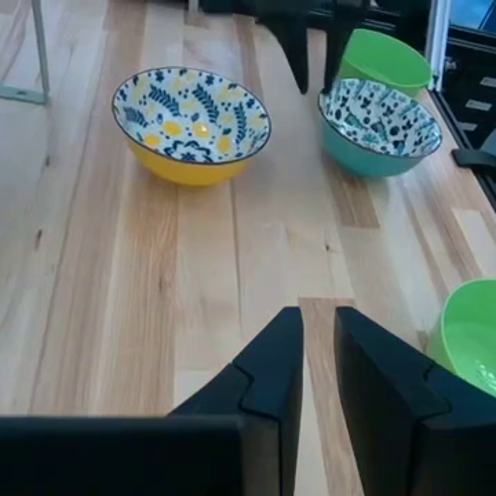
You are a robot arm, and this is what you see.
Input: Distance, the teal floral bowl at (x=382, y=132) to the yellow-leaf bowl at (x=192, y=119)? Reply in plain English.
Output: The teal floral bowl at (x=382, y=132) and the yellow-leaf bowl at (x=192, y=119) are 196 millimetres apart.
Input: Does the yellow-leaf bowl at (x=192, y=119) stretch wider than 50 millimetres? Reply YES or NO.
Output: YES
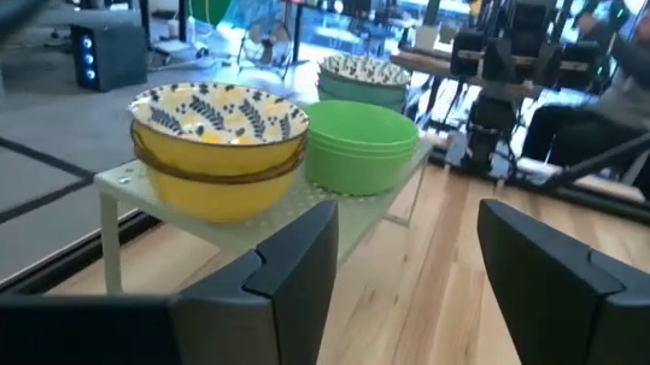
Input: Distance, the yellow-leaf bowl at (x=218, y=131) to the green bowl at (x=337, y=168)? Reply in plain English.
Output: The yellow-leaf bowl at (x=218, y=131) and the green bowl at (x=337, y=168) are 106 millimetres apart.
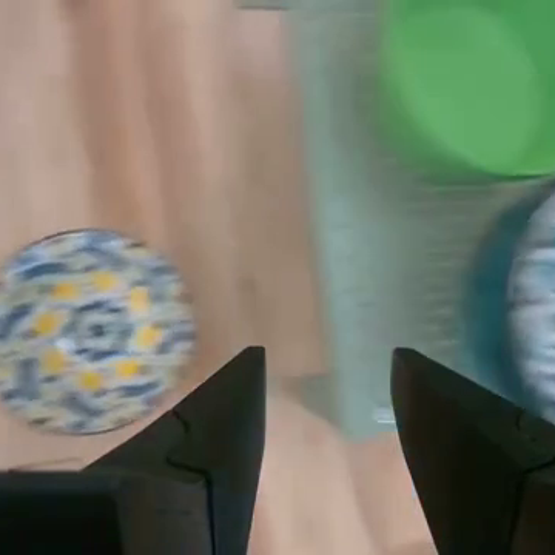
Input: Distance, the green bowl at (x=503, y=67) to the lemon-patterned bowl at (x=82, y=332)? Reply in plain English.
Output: The green bowl at (x=503, y=67) and the lemon-patterned bowl at (x=82, y=332) are 298 millimetres apart.
